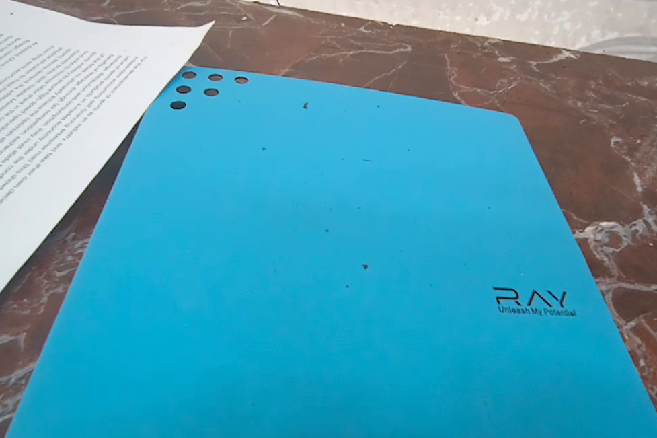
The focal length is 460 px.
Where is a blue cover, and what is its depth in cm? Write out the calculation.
Location: (336, 319)
Endpoints: (59, 314), (653, 408)
Size in the image = √((653 − 59)² + (408 − 314)²) = 601 px
Physical size ≈ 23.5 cm
Distance = focal length × physical size ÷ size in the image = 460 × 23.5 ÷ 601 = 18.0 cm
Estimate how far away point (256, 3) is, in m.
0.390
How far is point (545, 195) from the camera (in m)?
0.274
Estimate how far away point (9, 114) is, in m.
0.256
